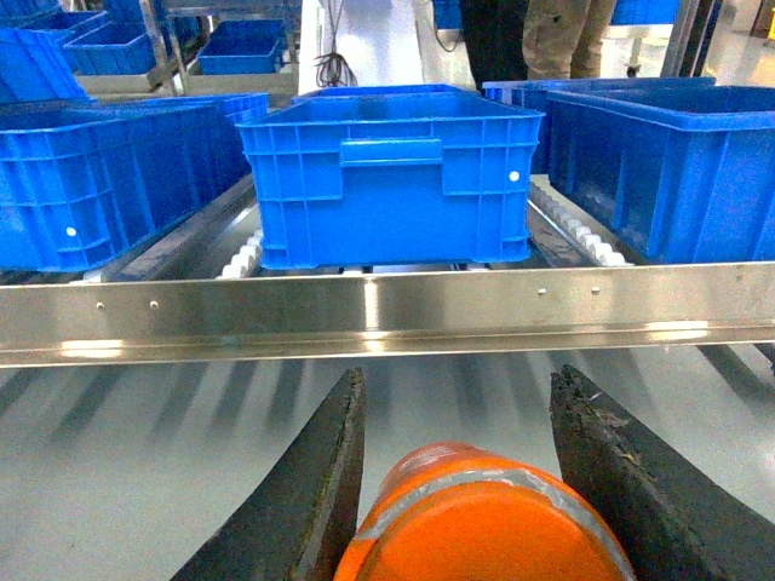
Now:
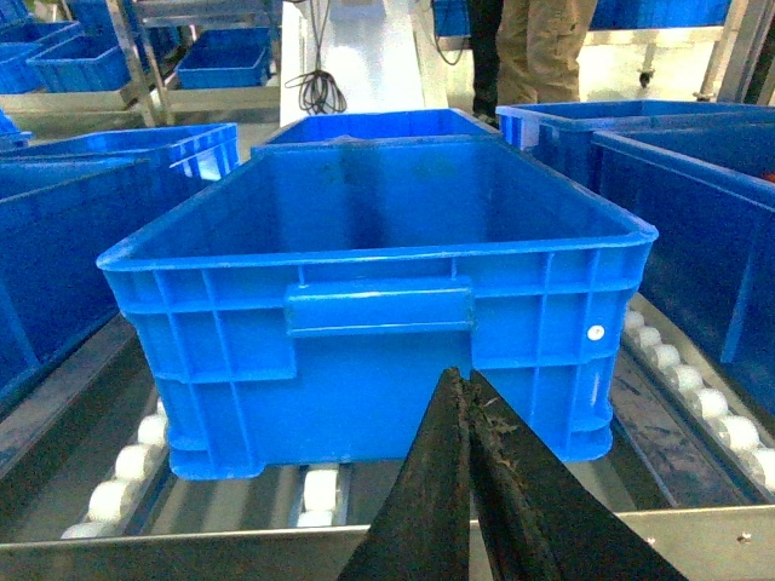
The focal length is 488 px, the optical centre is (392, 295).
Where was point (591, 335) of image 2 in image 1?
[511, 177]
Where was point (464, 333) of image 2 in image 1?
[438, 169]
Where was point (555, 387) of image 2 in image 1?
[491, 210]
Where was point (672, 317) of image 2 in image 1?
[592, 214]
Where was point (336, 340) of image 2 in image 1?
[366, 174]
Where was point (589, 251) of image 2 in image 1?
[505, 120]
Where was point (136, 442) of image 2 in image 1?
[231, 268]
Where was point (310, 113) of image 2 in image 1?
[327, 87]
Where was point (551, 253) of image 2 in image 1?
[484, 120]
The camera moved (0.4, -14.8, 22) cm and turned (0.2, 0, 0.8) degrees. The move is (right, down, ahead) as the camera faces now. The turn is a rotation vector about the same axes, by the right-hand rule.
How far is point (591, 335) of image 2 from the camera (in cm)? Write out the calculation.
Match in image 1: (511, 177)
Lens distortion: small
With the camera's turn undone = (511, 177) rotated by (-0.2, 0, -0.8) degrees = (509, 177)
Shift in y = 177 - 335 = -158 px
Pixels from centre = 177 - 295 = -118 px
Depth = (focal length · move down - pixels from centre · move ahead) / shift = (488 · (-14.8) - (-118) · 22) / (-158) = (-7222.4 - (-2596)) / (-158) = -4626.4 / (-158) = 29.3 cm
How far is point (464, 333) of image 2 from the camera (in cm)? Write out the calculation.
Match in image 1: (438, 169)
Lens distortion: small
With the camera's turn undone = (438, 169) rotated by (-0.2, 0, -0.8) degrees = (436, 170)
Shift in y = 170 - 333 = -163 px
Pixels from centre = 170 - 295 = -125 px
Depth = (focal length · move down - pixels from centre · move ahead) / shift = (488 · (-14.8) - (-125) · 22) / (-163) = (-7222.4 - (-2750)) / (-163) = -4472.4 / (-163) = 27.4 cm
